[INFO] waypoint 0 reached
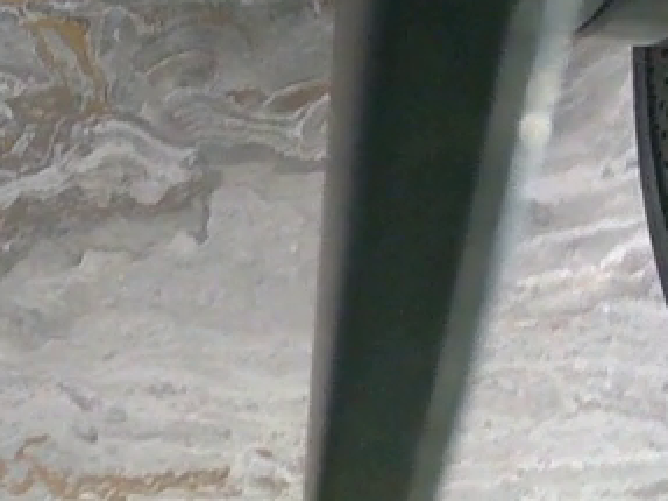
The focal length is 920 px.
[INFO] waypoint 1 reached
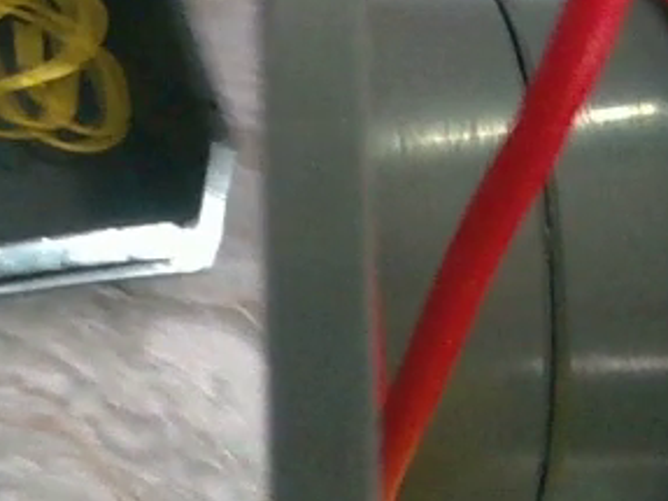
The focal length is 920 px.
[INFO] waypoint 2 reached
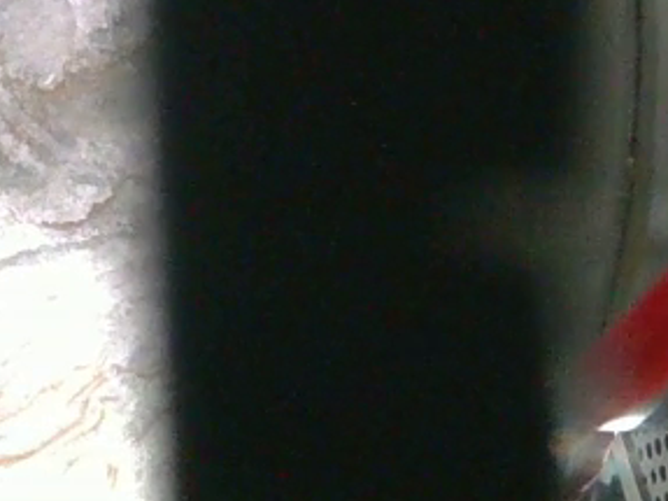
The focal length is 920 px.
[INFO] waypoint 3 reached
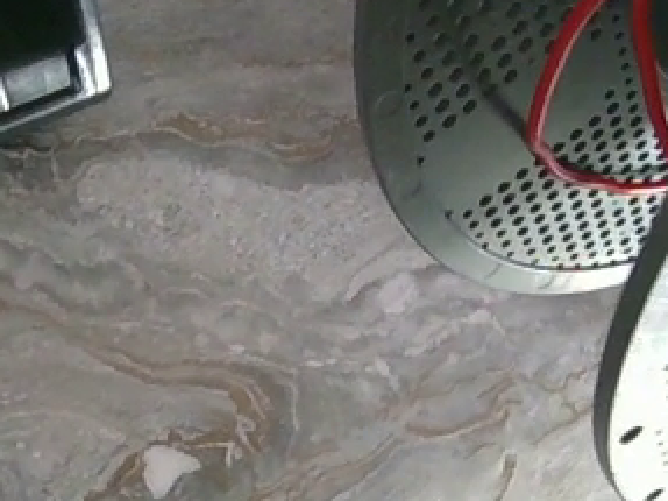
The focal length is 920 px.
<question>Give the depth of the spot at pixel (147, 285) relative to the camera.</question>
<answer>Maybe 0.375 m.</answer>
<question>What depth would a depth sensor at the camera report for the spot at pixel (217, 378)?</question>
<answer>Roughly 0.370 m.</answer>
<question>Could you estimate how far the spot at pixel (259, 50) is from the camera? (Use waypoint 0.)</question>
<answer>0.208 m from the camera.</answer>
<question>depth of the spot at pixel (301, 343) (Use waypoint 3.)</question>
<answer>The depth is 0.391 m.</answer>
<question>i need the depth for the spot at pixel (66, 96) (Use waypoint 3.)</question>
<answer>Somewhere near 0.357 m.</answer>
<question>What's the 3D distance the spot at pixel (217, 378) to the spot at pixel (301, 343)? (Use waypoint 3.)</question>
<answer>I get 0.041 m.</answer>
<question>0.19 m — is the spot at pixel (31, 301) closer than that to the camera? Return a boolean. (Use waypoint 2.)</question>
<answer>false</answer>
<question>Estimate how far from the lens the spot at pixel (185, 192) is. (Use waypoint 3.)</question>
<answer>I'd estimate 0.400 m.</answer>
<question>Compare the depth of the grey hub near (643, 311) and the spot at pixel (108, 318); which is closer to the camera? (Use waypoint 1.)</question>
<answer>Going with the grey hub near (643, 311).</answer>
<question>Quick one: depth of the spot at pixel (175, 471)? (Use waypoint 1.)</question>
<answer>The depth is 0.407 m.</answer>
